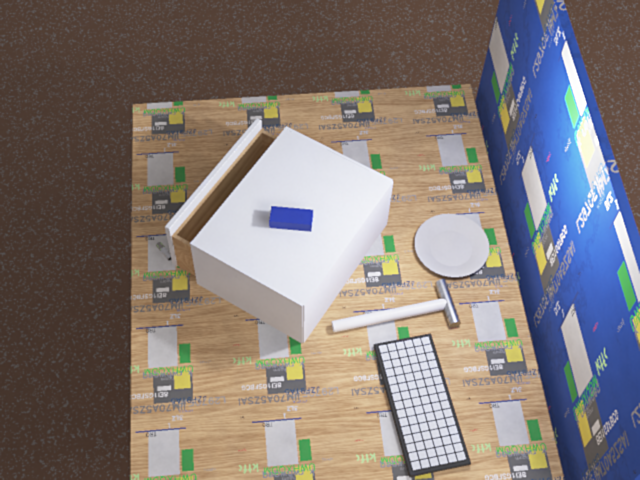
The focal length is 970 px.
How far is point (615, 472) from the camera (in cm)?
175.7
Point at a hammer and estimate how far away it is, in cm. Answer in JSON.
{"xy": [406, 311], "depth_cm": 214.2}
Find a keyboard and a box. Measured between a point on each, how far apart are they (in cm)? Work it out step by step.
Keyboard: pixel (421, 405), depth ≈ 203.5 cm
Box: pixel (291, 218), depth ≈ 205.6 cm
Offset across the image ≈ 47.8 cm
Depth offset = 205.6 - 203.5 = 2.1 cm
Straight-line distance = sqrt(offset across the image^2 + depth offset^2) = sqrt(47.8^2 + 2.1^2) = 47.8 cm
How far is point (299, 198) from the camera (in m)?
2.12
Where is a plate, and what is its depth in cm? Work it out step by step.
Pixel: (452, 245)
Edge pixels: (415, 245), (488, 245)
Size in the image = 488 - 415 = 73 px
Physical size ≈ 16.9 cm
Depth = focal length * physical size / size in the image = 970 * 16.9 / 73 = 224.6 cm
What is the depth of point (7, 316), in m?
2.87
